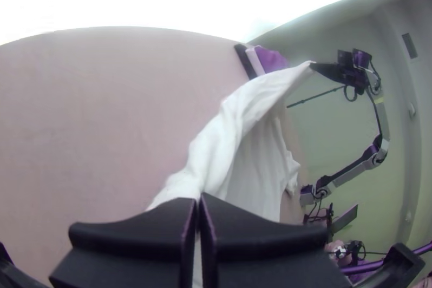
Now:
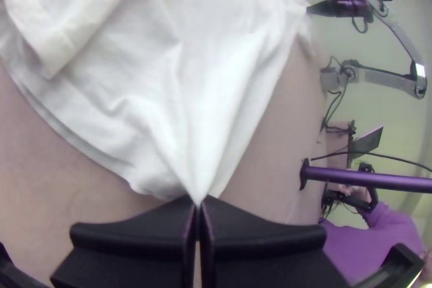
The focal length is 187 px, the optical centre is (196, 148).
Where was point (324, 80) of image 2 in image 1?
[302, 200]
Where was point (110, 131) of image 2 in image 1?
out of view
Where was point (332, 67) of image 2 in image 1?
[309, 186]
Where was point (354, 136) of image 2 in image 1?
[332, 217]
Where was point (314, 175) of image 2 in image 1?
hidden
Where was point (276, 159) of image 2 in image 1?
hidden
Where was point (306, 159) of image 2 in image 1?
hidden
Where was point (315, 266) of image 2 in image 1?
on the gripper
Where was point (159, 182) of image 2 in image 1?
out of view
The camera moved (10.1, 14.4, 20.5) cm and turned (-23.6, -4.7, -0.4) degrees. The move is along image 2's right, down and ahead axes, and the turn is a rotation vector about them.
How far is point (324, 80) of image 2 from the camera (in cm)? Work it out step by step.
Match in image 1: (302, 200)
Lens distortion: too large to triangulate
Estimated depth ≈ 44.1 cm
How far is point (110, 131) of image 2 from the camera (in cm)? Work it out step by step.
Match in image 1: out of view, so can't triangulate
Estimated depth ≈ 10.5 cm
